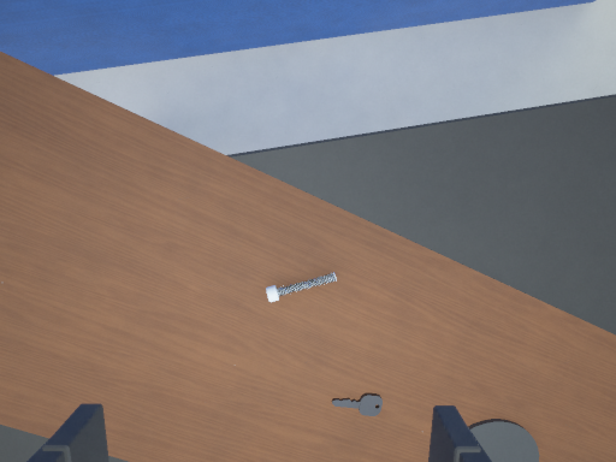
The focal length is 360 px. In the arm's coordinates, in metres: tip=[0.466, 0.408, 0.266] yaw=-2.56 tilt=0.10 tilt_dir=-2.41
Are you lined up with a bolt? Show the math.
Bolt: at (289, 289)
Going straight down, the gripper lands at: (268, 272)
Offset right in the picture ≈ 0.016 m
Offset up in the picture ≈ -0.012 m
Picture right, in the arm's axes = (cos(yaw), sin(yaw)) = (cos(-2.56), sin(-2.56)) = (-0.836, -0.549)
Picture up, in the arm's axes = (-sin(yaw), cos(yaw)) = (0.549, -0.836)
Move = offset right * picture right + offset up * picture up = 0.016 * (-0.836, -0.549) + (-0.012) * (0.549, -0.836) = (-0.020, 0.001) m
Goal = tip + move = (0.466, 0.408) + (-0.020, 0.001) = (0.446, 0.409) m
Distance to move = sqrt((-0.020)^2 + 0.001^2) = 0.02002 m
Lined up (within 0.02 m)? 0.02002 >= 0.02, so no
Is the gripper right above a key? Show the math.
Key: at (362, 403)
Going straight down, the gripper lands at: (268, 272)
Offset right in the picture ≈ 0.082 m
Offset up in the picture ≈ -0.121 m
Picture right, in the arm's axes = (cos(yaw), sin(yaw)) = (cos(-2.56), sin(-2.56)) = (-0.836, -0.549)
Picture up, in the arm's axes = (-sin(yaw), cos(yaw)) = (0.549, -0.836)
Move = offset right * picture right + offset up * picture up = 0.082 * (-0.836, -0.549) + (-0.121) * (0.549, -0.836) = (-0.135, 0.056) m
Goal = tip + move = (0.466, 0.408) + (-0.135, 0.056) = (0.331, 0.464) m
Distance to move = sqrt((-0.135)^2 + 0.056^2) = 0.146 m
Lined up (within 0.02 m)? 0.146 >= 0.02, so no
